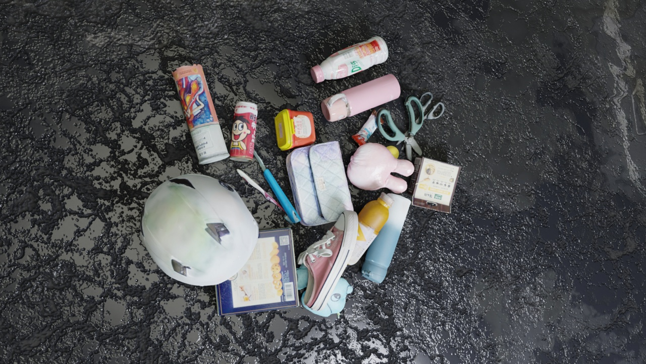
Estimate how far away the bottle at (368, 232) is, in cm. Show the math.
Edge pixels: (390, 197), (348, 265)
Actual span parallel to the image plane ~ 19.2 cm
Span in the image = sqrt((390 - 348)**2 + (265 - 197)**2) = 80 px
Focal length ~ 460 px
Distance from the camera = focal length * actual span / span in the image = 460 * 19.2 / 80 = 110.4 cm
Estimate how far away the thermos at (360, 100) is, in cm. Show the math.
Edge pixels: (322, 113), (399, 83)
Actual span parallel to the image plane ~ 20.2 cm
Span in the image = sqrt((399 - 322)**2 + (113 - 83)**2) = 83 px
Distance from the camera = focal length * actual span / span in the image = 460 * 20.2 / 83 = 112.0 cm
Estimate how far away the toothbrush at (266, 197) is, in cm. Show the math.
Edge pixels: (236, 169), (291, 221)
Actual span parallel to the image plane ~ 18.1 cm
Span in the image = sqrt((291 - 236)**2 + (221 - 169)**2) = 76 px
Distance from the camera = focal length * actual span / span in the image = 460 * 18.1 / 76 = 109.6 cm
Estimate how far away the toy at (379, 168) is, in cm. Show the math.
Edge pixels: (347, 167), (414, 167)
Actual span parallel to the image plane ~ 16.7 cm
Span in the image = 414 - 347 = 67 px
Distance from the camera = focal length * actual span / span in the image = 460 * 16.7 / 67 = 114.7 cm
